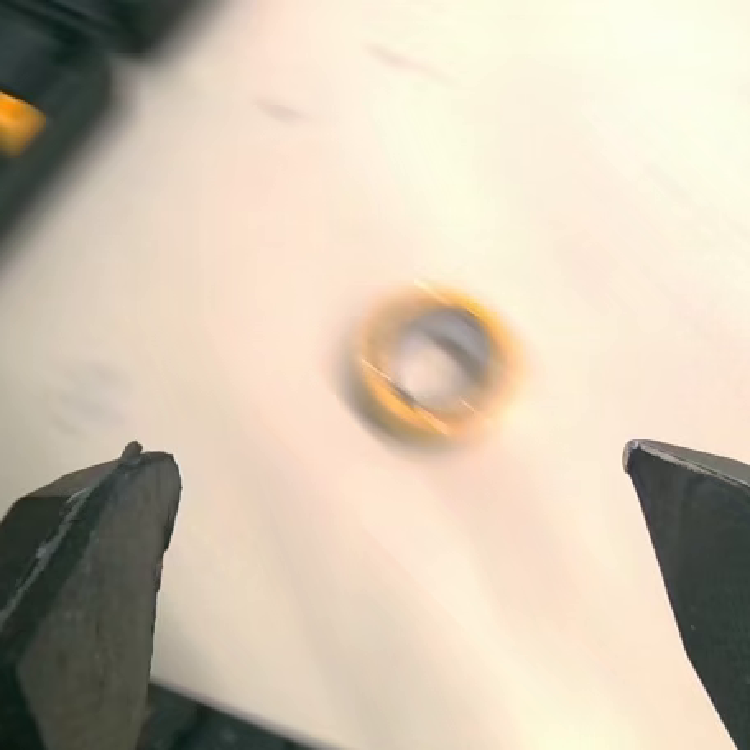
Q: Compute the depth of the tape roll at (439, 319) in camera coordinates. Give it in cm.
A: The camera is separated from the tape roll at (439, 319) by 21.6 centimetres.
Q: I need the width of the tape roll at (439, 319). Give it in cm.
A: Width-wise, the tape roll at (439, 319) comes in at 5.1 centimetres.
